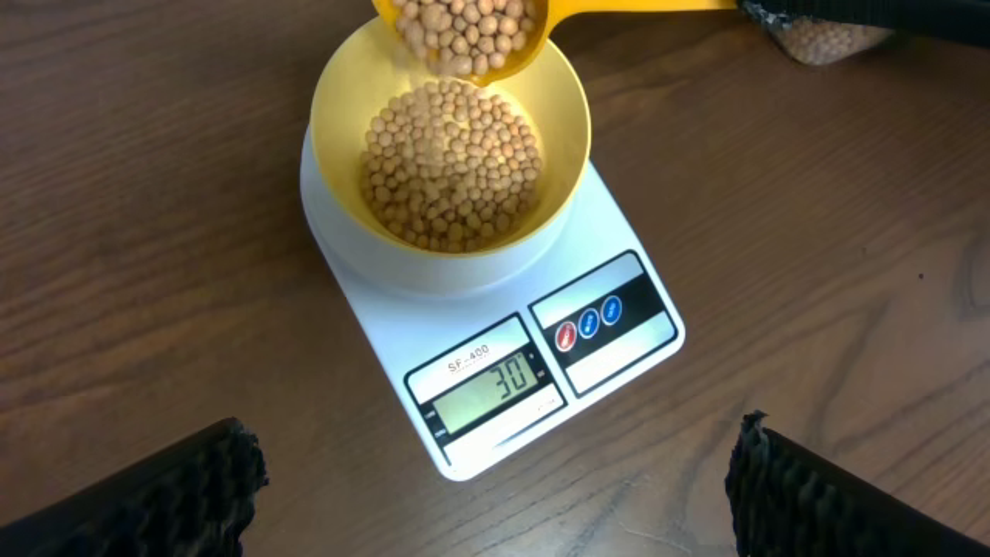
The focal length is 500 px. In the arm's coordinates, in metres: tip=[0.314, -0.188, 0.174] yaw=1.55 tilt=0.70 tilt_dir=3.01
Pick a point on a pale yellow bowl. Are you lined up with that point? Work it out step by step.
Pale yellow bowl: pixel (373, 70)
Going straight down, the gripper lands at: (465, 423)
Error right in the picture ≈ -0.049 m
Error up in the picture ≈ 0.158 m
Picture right, in the arm's axes = (cos(yaw), sin(yaw)) = (cos(1.55), sin(1.55)) = (0.021, 1.000)
Picture up, in the arm's axes = (-sin(yaw), cos(yaw)) = (-1.000, 0.021)
Move = error right · picture right + error up · picture up = -0.049 · (0.021, 1.000) + 0.158 · (-1.000, 0.021) = (-0.159, -0.046) m
Goal = tip + move = (0.314, -0.188) + (-0.159, -0.046) = (0.155, -0.234) m
Length of the move = √((-0.159)² + (-0.046)²) = 0.166 m
Lined up (within 0.02 m)? 0.166 ≥ 0.02, so no
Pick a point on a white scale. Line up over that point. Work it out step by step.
White scale: pixel (503, 356)
Going straight down, the gripper lands at: (465, 423)
Error right in the picture ≈ 0.018 m
Error up in the picture ≈ 0.033 m
Picture right, in the arm's axes = (cos(yaw), sin(yaw)) = (cos(1.55), sin(1.55)) = (0.021, 1.000)
Picture up, in the arm's axes = (-sin(yaw), cos(yaw)) = (-1.000, 0.021)
Move = error right · picture right + error up · picture up = 0.018 · (0.021, 1.000) + 0.033 · (-1.000, 0.021) = (-0.033, 0.019) m
Goal = tip + move = (0.314, -0.188) + (-0.033, 0.019) = (0.281, -0.169) m
Length of the move = √((-0.033)² + 0.019²) = 0.038 m
Lined up already (within 0.02 m)? 0.038 ≥ 0.02, so no
